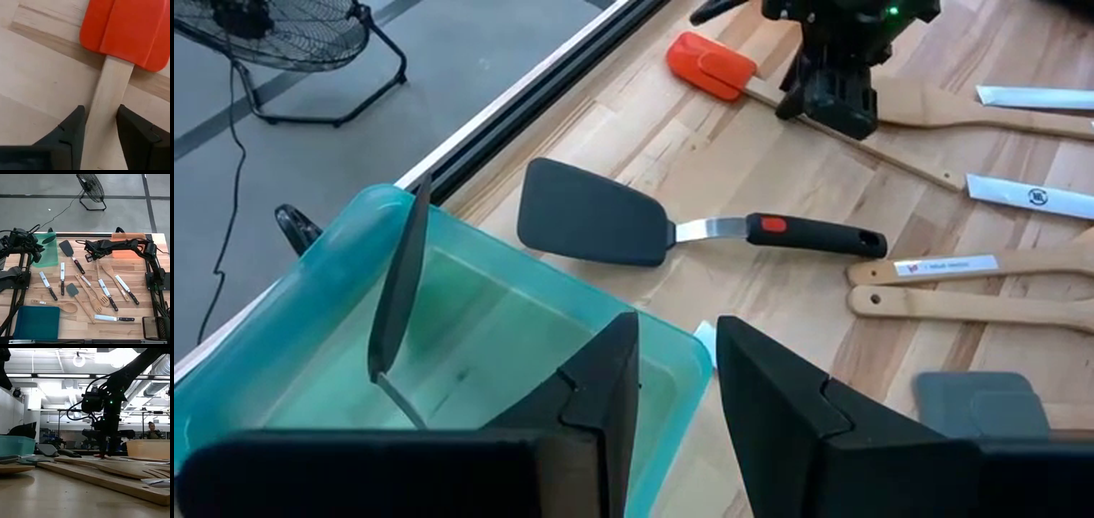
**Question:** How far in front of the tool tip does the black utensil at x=397, y=288 sit along the tool axis, ignoring sideways offset? No need to be exact.
**Answer:** 13 centimeters forward.

**Question:** Figure out whether the black utensil at x=397, y=288 lies left or right of the hand.
**Answer:** It's left for the black utensil at x=397, y=288.

